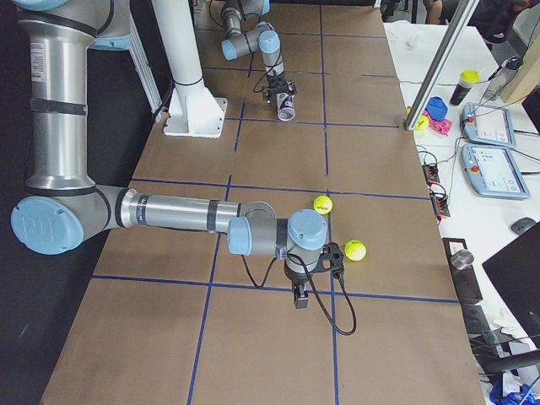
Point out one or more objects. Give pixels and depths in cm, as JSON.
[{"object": "clear water bottle", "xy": [505, 74], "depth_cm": 164.7}, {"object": "yellow tennis ball on desk", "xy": [422, 124], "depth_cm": 155.3}, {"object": "pink toy", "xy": [443, 126], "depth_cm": 157.8}, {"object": "aluminium frame post", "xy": [438, 68], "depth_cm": 117.8}, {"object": "black monitor", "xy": [513, 273], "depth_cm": 89.6}, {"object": "black computer mouse", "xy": [519, 225], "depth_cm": 125.2}]
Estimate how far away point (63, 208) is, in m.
0.560
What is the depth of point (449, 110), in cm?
167.0
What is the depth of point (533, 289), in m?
0.834
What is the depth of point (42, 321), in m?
0.960
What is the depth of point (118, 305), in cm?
98.3
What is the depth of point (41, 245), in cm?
57.6
